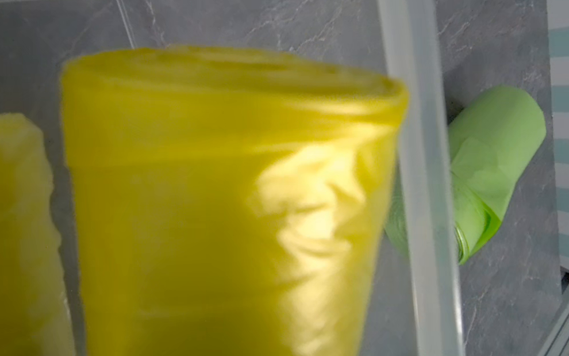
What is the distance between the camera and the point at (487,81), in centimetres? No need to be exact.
33 cm
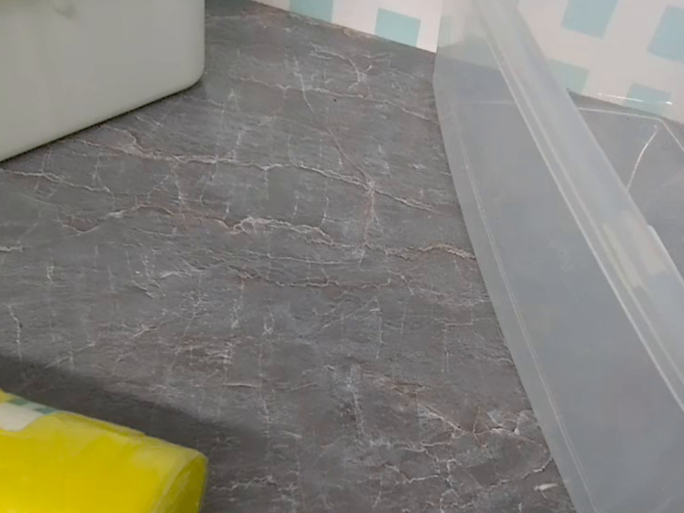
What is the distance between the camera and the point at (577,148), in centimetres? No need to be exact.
18 cm
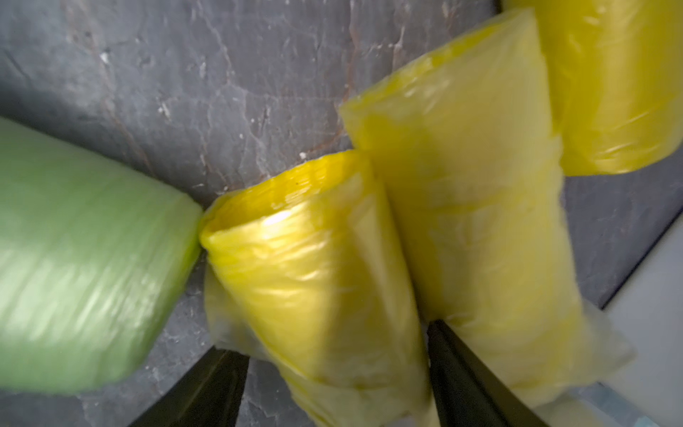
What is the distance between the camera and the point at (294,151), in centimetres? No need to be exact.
10 cm
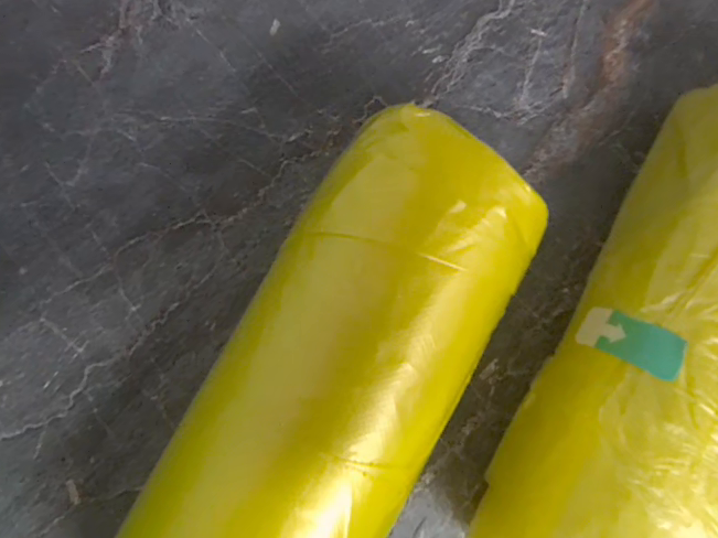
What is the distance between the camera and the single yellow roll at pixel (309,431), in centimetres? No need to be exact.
15 cm
